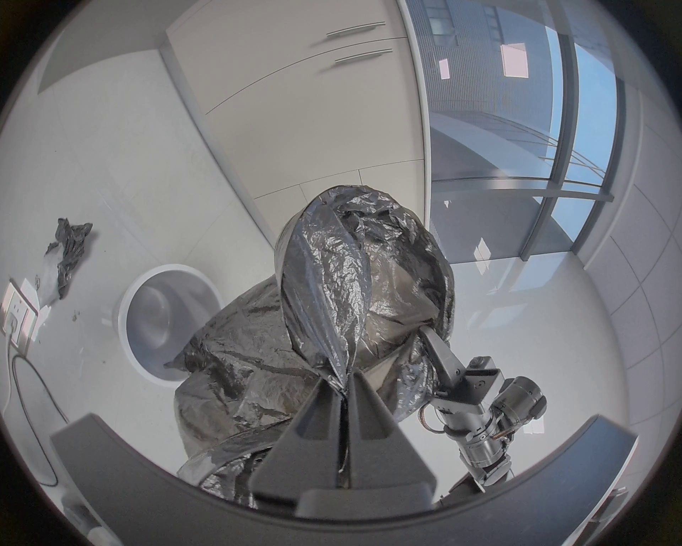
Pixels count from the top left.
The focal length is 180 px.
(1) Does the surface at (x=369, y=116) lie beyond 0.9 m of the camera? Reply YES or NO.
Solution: NO
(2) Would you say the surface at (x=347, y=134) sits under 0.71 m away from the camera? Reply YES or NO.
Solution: YES
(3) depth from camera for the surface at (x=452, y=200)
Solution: Somewhere near 1.130 m.
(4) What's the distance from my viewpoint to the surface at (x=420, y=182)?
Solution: The depth is 0.571 m.
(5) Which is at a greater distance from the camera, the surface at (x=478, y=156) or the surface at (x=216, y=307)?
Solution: The surface at (x=478, y=156) is more distant.
